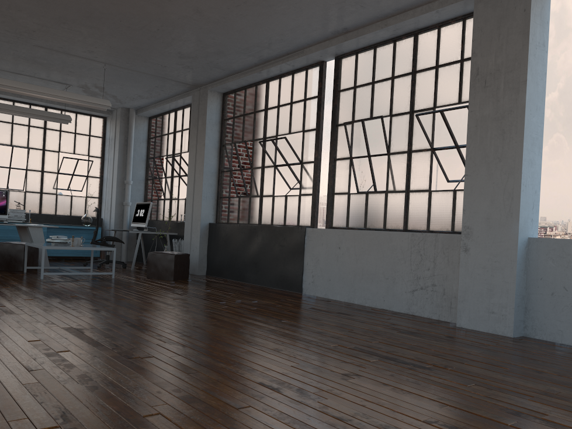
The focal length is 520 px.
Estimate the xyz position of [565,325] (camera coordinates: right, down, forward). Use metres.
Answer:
(2.35, 0.94, 4.32)

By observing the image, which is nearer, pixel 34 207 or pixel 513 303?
pixel 513 303

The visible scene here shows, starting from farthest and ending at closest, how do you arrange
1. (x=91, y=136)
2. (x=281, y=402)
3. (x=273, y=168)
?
1. (x=91, y=136)
2. (x=273, y=168)
3. (x=281, y=402)

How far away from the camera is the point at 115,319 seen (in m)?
4.32

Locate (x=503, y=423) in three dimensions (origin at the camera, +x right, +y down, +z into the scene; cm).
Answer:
(98, 94, 230)

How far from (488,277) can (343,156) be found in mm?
2657

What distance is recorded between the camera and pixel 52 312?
4.50 metres

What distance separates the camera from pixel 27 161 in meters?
10.7

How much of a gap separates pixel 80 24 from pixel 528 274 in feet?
19.4

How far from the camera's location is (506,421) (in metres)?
2.32

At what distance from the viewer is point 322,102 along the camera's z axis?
23.3ft

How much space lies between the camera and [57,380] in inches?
102

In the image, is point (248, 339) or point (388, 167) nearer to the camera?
point (248, 339)

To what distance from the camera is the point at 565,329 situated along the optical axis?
14.2ft

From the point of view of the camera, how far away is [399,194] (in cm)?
596

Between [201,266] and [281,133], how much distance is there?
2734 millimetres

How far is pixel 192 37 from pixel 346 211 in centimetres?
301

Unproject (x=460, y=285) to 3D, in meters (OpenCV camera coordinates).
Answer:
(1.67, 0.68, 4.91)

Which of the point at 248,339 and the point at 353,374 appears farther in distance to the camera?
the point at 248,339

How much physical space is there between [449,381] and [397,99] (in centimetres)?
391

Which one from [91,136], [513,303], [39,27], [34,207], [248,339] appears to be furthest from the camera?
[91,136]

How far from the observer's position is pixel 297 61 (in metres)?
7.18

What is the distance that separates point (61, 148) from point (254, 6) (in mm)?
7047
